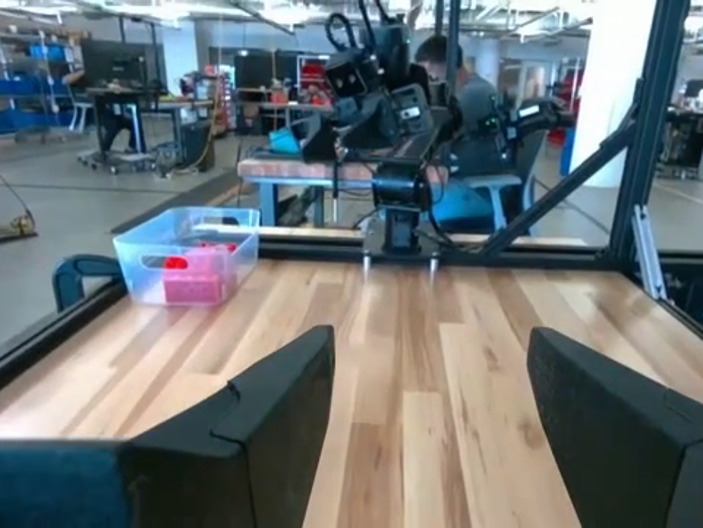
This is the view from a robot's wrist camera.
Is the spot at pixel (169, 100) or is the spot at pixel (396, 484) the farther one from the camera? The spot at pixel (169, 100).
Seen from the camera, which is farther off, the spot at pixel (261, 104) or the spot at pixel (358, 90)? The spot at pixel (261, 104).
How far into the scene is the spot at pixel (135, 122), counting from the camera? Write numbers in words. Four hundred seventy-four centimetres.
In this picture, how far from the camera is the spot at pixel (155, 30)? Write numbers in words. Four hundred forty-six centimetres.
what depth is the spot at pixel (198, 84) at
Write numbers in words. Four hundred forty-eight centimetres.
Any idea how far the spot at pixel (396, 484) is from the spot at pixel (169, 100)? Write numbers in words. Four hundred eighty-one centimetres.
